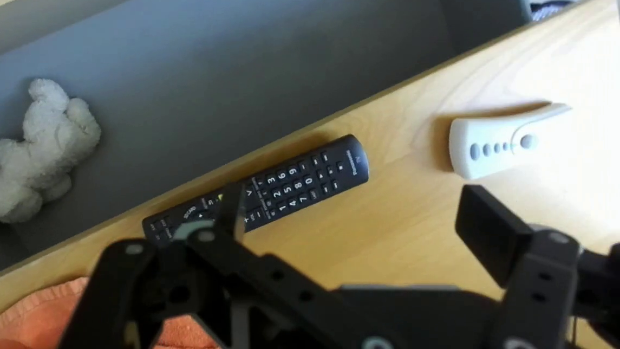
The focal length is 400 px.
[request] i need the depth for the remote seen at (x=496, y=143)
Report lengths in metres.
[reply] 0.375 m
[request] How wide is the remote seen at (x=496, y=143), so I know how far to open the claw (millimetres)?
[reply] 47 mm
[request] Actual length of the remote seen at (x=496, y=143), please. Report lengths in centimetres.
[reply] 11.2 cm
